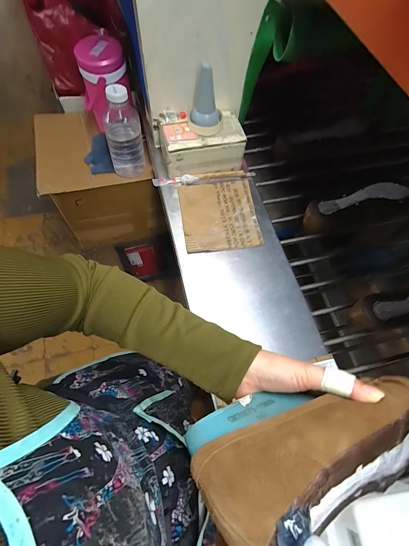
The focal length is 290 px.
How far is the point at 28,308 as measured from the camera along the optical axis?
26.3cm

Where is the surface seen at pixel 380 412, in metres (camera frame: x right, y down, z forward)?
(0.140, 0.110, 0.231)

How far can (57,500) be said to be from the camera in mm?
139

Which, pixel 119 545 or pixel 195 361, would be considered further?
pixel 195 361

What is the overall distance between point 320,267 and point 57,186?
2.821 feet

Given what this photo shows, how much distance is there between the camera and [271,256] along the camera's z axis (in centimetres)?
65.1

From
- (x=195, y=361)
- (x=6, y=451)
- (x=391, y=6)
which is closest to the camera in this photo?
(x=6, y=451)

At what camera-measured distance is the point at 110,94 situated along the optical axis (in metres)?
0.672

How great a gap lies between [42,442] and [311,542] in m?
0.148

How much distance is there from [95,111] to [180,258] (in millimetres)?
526

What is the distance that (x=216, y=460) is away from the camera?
0.189m

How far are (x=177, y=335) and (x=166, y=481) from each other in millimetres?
159

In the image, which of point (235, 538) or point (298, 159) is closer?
point (235, 538)

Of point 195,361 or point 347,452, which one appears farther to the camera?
point 195,361

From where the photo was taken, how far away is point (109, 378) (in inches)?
15.24

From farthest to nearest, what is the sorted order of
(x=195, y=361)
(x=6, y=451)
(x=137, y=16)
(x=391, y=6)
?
(x=391, y=6) > (x=137, y=16) > (x=195, y=361) > (x=6, y=451)

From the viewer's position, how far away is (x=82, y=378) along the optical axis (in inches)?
14.52

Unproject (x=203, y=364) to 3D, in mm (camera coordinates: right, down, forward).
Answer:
(-1, 89, 282)

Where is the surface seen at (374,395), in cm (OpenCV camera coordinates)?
(13.9, 10.0, 23.9)

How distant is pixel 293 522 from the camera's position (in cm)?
14.7

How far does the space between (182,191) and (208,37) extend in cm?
32.2

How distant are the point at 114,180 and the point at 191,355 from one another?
72.8 cm

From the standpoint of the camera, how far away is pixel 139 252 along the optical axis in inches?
48.45
